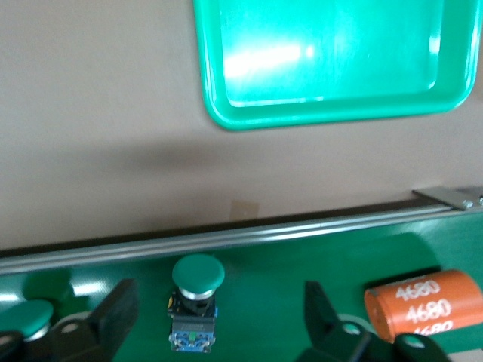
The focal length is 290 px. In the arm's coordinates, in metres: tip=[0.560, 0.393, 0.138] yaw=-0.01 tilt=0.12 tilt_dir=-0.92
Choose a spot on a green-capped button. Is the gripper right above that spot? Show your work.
Green-capped button: pixel (198, 273)
Spot straight below the gripper: (221, 210)
Gap right in the picture ≈ -0.019 m
Gap up in the picture ≈ -0.024 m
Picture right, in the arm's axes = (cos(yaw), sin(yaw)) = (cos(-0.01), sin(-0.01)) = (1.000, -0.010)
Picture up, in the arm's axes = (-sin(yaw), cos(yaw)) = (0.010, 1.000)
Move = gap right * picture right + gap up * picture up = -0.019 * (1.000, -0.010) + (-0.024) * (0.010, 1.000) = (-0.019, -0.024) m
New position = tip + move = (0.560, 0.393) + (-0.019, -0.024) = (0.541, 0.369) m
Length of the move = sqrt((-0.019)^2 + (-0.024)^2) = 0.031 m
Lined up (within 0.02 m)? 0.031 >= 0.02, so no
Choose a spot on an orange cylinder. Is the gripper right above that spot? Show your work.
Orange cylinder: pixel (440, 302)
Spot straight below the gripper: (221, 210)
Gap right in the picture ≈ 0.183 m
Gap up in the picture ≈ -0.061 m
Picture right, in the arm's axes = (cos(yaw), sin(yaw)) = (cos(-0.01), sin(-0.01)) = (1.000, -0.010)
Picture up, in the arm's axes = (-sin(yaw), cos(yaw)) = (0.010, 1.000)
Move = gap right * picture right + gap up * picture up = 0.183 * (1.000, -0.010) + (-0.061) * (0.010, 1.000) = (0.182, -0.063) m
New position = tip + move = (0.560, 0.393) + (0.182, -0.063) = (0.742, 0.330) m
Length of the move = sqrt(0.182^2 + (-0.063)^2) = 0.193 m
Lined up (within 0.02 m)? 0.193 >= 0.02, so no
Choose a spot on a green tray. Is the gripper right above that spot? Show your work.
Green tray: pixel (284, 62)
Spot straight below the gripper: (221, 210)
Gap right in the picture ≈ 0.064 m
Gap up in the picture ≈ 0.145 m
Picture right, in the arm's axes = (cos(yaw), sin(yaw)) = (cos(-0.01), sin(-0.01)) = (1.000, -0.010)
Picture up, in the arm's axes = (-sin(yaw), cos(yaw)) = (0.010, 1.000)
Move = gap right * picture right + gap up * picture up = 0.064 * (1.000, -0.010) + 0.145 * (0.010, 1.000) = (0.065, 0.144) m
New position = tip + move = (0.560, 0.393) + (0.065, 0.144) = (0.625, 0.537) m
Length of the move = sqrt(0.065^2 + 0.144^2) = 0.158 m
Lined up (within 0.02 m)? 0.158 >= 0.02, so no
